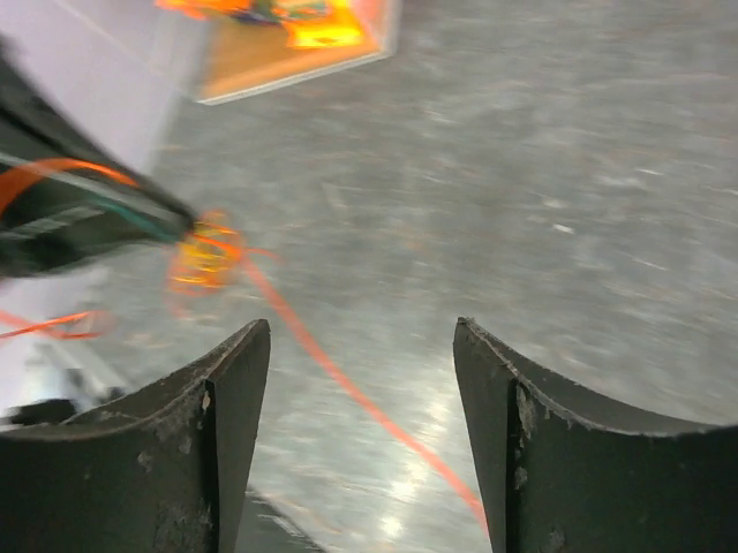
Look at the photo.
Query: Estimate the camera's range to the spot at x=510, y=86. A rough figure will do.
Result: 427 mm
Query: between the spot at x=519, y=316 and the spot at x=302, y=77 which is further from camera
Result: the spot at x=302, y=77
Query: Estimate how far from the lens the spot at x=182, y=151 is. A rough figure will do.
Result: 653 mm
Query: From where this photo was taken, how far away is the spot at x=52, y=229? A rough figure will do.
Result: 198 mm
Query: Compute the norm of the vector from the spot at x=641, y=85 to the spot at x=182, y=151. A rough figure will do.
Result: 572 mm
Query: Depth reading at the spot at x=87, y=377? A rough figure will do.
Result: 643 mm
